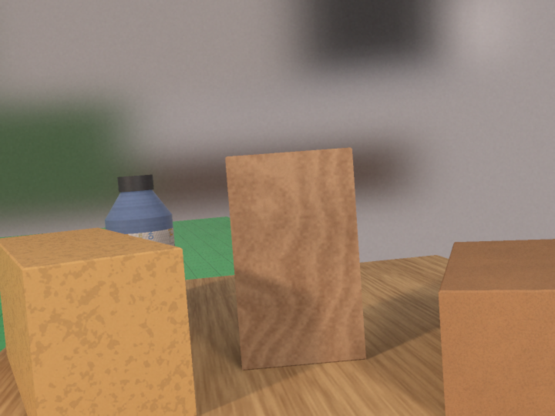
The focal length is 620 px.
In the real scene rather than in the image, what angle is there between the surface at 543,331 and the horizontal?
90 deg

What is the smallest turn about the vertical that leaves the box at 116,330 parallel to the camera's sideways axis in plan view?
62 deg

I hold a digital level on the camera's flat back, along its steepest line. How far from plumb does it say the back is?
4 deg

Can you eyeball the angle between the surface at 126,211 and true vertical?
34 deg

